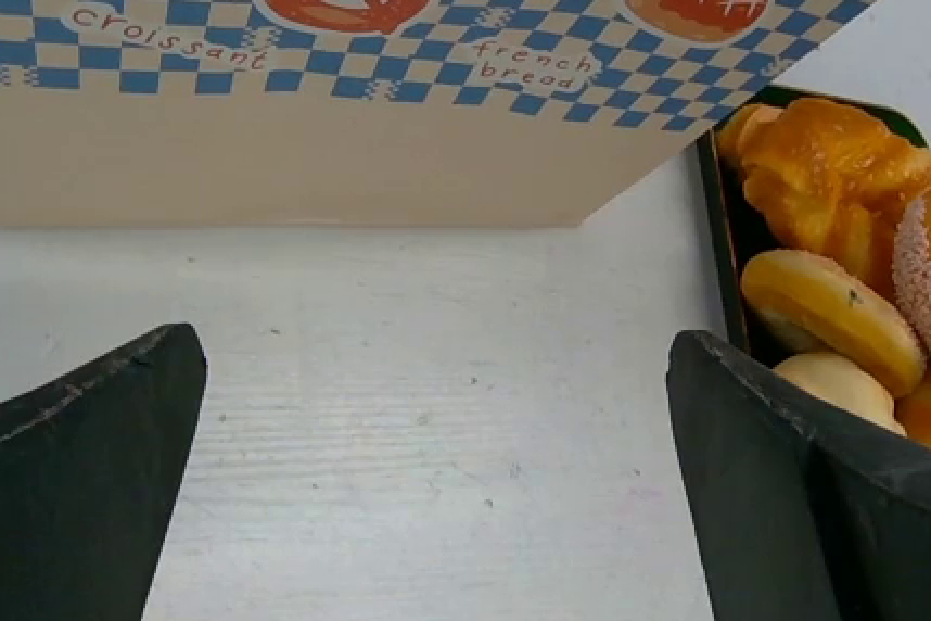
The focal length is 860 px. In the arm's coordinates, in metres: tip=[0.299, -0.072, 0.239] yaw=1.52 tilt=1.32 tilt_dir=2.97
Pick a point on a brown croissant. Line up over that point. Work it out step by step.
Brown croissant: pixel (832, 179)
Where the gripper would land: (220, 500)
Error right in the picture ~ 0.280 m
Error up in the picture ~ 0.167 m
Picture right, in the arm's axes = (cos(yaw), sin(yaw)) = (cos(1.52), sin(1.52)) = (0.051, 0.999)
Picture up, in the arm's axes = (-sin(yaw), cos(yaw)) = (-0.999, 0.051)
Move = error right * picture right + error up * picture up = 0.280 * (0.051, 0.999) + 0.167 * (-0.999, 0.051) = (-0.153, 0.288) m
Goal = tip + move = (0.299, -0.072) + (-0.153, 0.288) = (0.146, 0.216) m
Length of the move = sqrt((-0.153)**2 + 0.288**2) = 0.326 m
Lined up before the move (within 0.02 m)? 0.326 >= 0.02, so no
